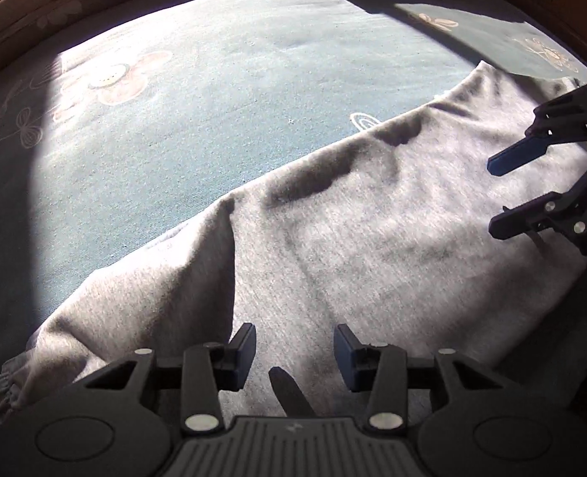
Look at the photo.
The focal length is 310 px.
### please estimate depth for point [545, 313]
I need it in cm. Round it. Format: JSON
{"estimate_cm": 18}

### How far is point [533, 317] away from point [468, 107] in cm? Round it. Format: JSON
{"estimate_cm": 23}

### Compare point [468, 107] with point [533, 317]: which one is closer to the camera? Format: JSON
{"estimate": "point [533, 317]"}

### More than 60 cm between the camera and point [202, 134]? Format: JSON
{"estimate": false}

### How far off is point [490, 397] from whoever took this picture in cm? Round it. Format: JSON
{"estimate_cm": 6}

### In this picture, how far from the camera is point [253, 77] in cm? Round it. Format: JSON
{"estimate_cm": 30}

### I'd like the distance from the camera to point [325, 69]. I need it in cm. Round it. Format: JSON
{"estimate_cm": 32}

